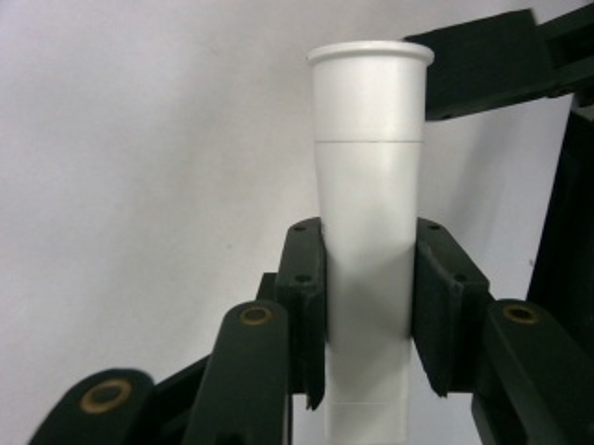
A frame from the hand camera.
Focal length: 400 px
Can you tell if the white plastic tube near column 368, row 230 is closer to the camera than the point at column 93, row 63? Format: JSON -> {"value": true}
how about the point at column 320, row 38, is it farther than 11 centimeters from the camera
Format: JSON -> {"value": true}
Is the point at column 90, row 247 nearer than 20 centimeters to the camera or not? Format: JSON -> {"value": true}
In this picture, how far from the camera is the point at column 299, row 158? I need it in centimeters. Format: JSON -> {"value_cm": 18.9}
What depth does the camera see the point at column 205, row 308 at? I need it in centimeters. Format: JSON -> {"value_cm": 17.2}
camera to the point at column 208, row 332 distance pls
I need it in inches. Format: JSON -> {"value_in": 6.7}
